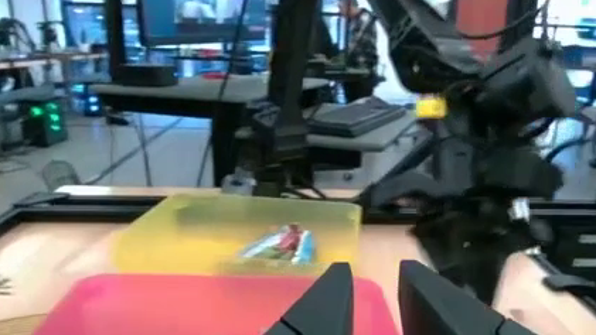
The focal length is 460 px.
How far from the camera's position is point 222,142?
110.9 cm

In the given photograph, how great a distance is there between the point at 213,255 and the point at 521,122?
14.99 inches

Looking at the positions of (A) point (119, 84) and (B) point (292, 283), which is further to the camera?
(A) point (119, 84)

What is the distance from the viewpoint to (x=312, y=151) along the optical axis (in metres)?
0.999

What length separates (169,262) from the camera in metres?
0.539

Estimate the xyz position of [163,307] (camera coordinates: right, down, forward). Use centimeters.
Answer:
(-11.6, 12.1, 39.6)

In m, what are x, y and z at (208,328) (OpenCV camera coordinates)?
(-0.078, 0.142, 0.401)

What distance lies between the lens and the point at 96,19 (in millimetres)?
4643

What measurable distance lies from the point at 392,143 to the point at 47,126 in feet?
12.932

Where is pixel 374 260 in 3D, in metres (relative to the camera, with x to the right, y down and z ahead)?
(0.100, 0.122, 0.588)

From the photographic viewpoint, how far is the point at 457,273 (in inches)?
14.31

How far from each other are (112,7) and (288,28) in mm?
676

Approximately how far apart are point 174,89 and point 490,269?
958 millimetres

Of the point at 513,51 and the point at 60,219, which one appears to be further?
the point at 60,219

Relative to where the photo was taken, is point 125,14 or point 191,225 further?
point 125,14

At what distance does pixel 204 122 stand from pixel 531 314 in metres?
0.858

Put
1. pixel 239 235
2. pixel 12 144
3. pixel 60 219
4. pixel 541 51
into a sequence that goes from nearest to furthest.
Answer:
pixel 541 51
pixel 239 235
pixel 60 219
pixel 12 144

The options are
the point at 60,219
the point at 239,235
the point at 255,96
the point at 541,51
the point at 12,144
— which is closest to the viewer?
the point at 541,51

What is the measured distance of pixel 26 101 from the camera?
406.6 centimetres

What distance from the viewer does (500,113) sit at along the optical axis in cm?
38.3

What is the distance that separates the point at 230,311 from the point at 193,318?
33 millimetres

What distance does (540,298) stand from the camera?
0.494 meters

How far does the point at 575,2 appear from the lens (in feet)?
13.844
